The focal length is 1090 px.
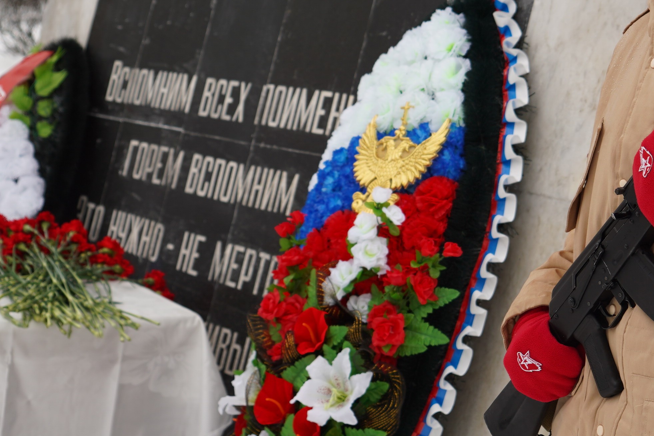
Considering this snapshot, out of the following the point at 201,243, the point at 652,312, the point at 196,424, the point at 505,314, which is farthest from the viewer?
the point at 201,243

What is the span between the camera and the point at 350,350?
277 cm

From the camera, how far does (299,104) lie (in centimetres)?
370

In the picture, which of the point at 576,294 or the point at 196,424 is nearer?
the point at 576,294

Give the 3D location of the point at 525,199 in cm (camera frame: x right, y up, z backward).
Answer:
(54, 5, -293)

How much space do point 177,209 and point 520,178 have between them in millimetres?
1713

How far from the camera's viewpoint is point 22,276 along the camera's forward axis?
3.40 meters

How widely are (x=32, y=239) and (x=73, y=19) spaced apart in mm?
1712

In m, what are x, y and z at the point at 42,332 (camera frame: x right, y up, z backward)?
(-0.80, -0.32, -3.15)

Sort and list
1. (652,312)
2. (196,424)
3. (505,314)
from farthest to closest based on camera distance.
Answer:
(196,424)
(505,314)
(652,312)

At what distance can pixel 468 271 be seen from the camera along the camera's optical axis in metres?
2.80

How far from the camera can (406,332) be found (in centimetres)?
275

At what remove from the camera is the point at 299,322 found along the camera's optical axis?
2842mm

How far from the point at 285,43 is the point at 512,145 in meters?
1.23

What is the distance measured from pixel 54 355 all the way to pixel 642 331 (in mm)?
1915

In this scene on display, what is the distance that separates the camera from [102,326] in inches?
125

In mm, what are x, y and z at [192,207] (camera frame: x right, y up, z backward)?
(-502, 40, -4106)

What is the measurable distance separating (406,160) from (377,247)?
10.2 inches

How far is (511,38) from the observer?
9.66 ft

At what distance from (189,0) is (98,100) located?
0.69 metres

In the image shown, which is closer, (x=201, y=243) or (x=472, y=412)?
(x=472, y=412)

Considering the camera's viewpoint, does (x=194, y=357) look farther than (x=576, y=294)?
Yes

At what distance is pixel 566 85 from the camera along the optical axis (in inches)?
113
